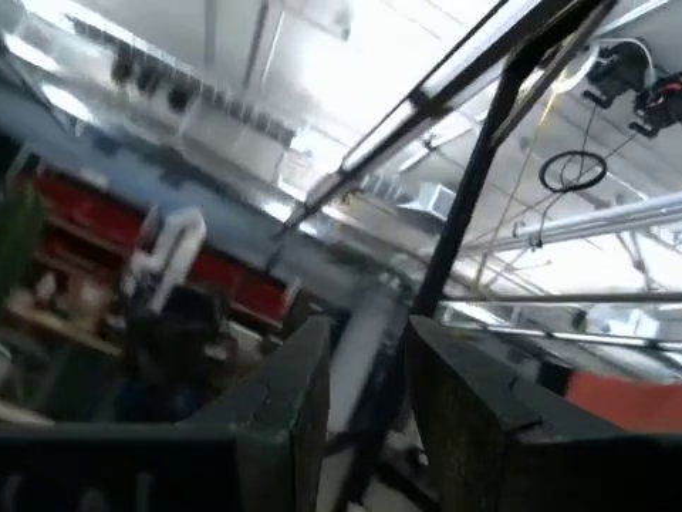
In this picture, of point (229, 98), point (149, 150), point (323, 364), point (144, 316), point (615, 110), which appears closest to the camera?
point (323, 364)

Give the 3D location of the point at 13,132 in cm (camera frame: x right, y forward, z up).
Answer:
(-269.5, 369.9, 101.2)

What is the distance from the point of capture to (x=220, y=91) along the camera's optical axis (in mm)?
3583

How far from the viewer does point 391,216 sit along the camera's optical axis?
4250 mm

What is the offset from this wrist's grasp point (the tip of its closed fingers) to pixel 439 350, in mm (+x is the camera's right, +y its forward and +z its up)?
(10, -25, 3)

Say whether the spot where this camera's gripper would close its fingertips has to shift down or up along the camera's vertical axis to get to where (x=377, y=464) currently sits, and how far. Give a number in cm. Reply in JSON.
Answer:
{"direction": "down", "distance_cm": 34.6}

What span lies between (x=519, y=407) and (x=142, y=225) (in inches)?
166.14

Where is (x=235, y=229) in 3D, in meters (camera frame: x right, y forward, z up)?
(-1.028, 4.445, 0.255)

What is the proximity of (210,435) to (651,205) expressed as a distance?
327.4 centimetres

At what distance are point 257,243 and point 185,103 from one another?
56.58 inches

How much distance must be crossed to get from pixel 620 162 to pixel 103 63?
3972mm

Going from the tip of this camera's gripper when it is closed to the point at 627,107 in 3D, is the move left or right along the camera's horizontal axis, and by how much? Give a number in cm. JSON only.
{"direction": "right", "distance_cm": 146.7}

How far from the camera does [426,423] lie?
0.088 meters

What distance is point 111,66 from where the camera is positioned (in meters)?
3.797

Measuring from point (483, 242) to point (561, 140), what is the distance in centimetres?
137.0

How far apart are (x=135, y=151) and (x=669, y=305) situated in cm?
452.7

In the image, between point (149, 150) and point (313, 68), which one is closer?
point (313, 68)

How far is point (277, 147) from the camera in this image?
3.916 m

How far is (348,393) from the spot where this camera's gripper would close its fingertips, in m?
4.814

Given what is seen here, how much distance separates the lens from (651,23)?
6.475ft

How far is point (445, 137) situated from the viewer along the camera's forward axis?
10.314ft

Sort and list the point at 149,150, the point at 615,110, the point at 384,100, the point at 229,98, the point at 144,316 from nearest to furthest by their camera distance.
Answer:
the point at 144,316
the point at 615,110
the point at 384,100
the point at 229,98
the point at 149,150

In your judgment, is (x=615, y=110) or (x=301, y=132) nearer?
(x=615, y=110)

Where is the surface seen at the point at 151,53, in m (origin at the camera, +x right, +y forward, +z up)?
(-1.449, 3.472, 1.546)

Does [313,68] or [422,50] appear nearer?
[422,50]

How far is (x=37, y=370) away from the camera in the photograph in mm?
3025

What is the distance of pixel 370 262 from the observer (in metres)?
5.035
